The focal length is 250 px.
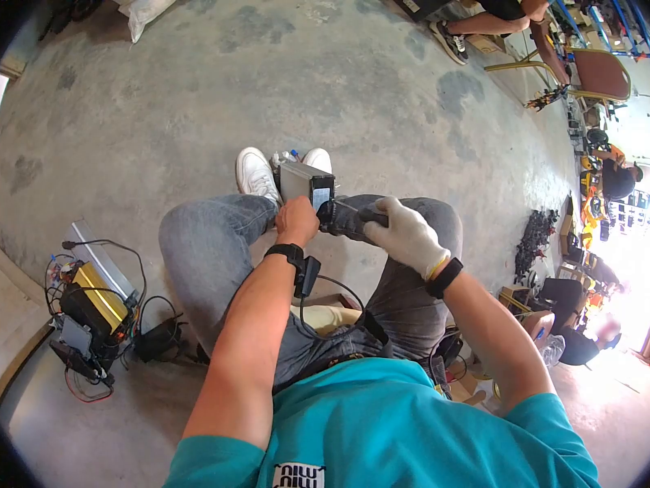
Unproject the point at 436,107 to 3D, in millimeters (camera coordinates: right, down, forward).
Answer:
(431, -533, 797)

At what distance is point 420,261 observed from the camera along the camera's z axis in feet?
1.113

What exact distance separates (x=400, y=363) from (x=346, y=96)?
0.769 meters

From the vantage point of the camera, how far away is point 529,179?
3.375ft

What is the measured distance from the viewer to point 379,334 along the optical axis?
0.427 meters

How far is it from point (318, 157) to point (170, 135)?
465 mm

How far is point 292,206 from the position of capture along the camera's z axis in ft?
1.468

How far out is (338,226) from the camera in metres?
0.631

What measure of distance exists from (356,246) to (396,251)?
0.536 meters

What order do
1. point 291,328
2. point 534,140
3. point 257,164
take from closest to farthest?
1. point 291,328
2. point 257,164
3. point 534,140

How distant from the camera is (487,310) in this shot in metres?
0.274

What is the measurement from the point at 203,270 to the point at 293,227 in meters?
0.174

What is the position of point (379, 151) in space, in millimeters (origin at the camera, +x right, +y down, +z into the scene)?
(188, -323, 820)

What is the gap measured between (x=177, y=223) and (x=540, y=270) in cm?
186.5

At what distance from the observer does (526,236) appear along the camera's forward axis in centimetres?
108.5

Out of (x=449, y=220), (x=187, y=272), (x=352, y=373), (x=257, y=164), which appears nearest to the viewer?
(x=187, y=272)

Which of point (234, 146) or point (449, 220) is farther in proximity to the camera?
point (234, 146)

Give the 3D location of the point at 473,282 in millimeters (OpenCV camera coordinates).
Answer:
(205, 53, 299)

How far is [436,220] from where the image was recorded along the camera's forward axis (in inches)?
16.78

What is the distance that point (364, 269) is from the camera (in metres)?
0.912

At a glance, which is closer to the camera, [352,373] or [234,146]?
[352,373]

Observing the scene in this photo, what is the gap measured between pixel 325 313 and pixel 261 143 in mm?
519
